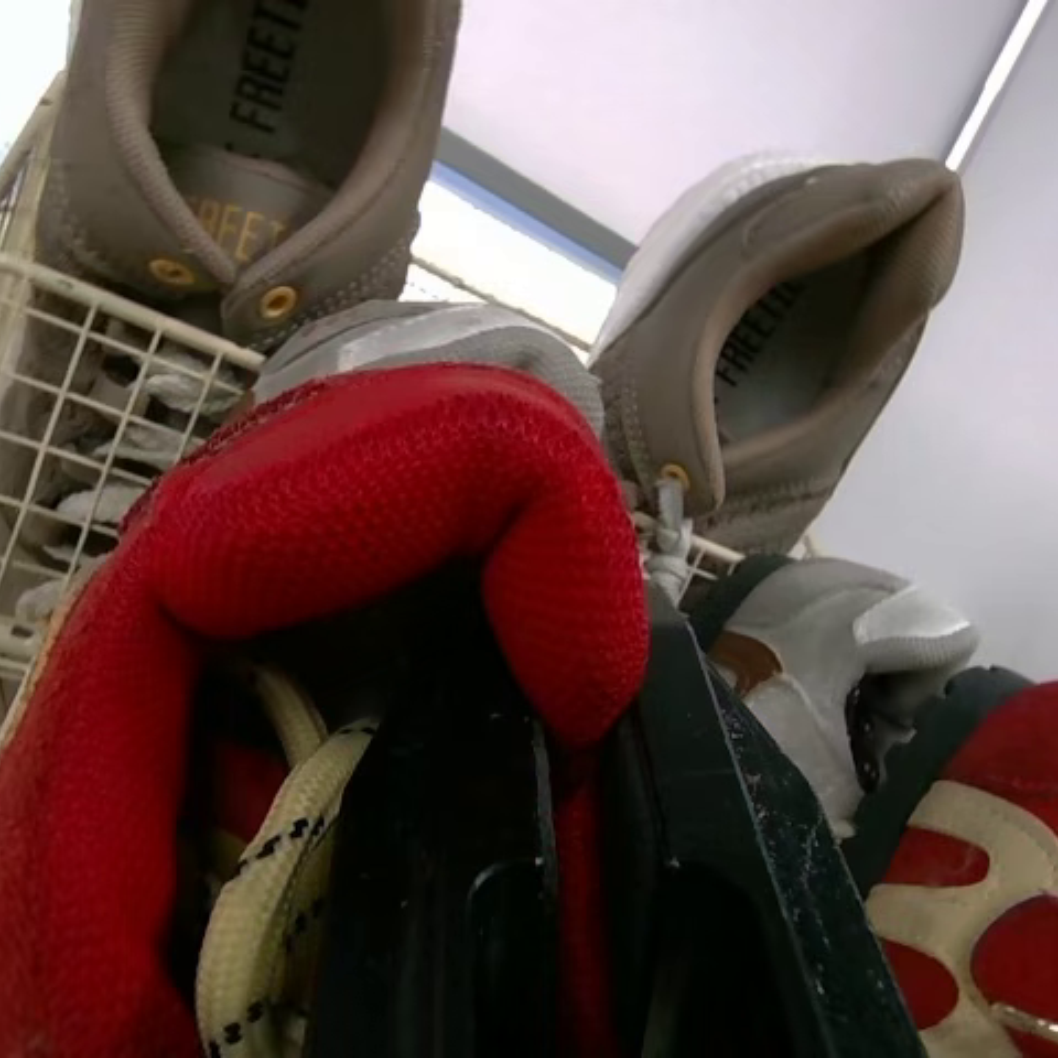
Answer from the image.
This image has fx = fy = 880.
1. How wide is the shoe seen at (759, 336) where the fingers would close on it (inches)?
Around 3.2 in
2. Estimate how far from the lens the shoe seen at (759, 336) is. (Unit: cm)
Around 23.3 cm
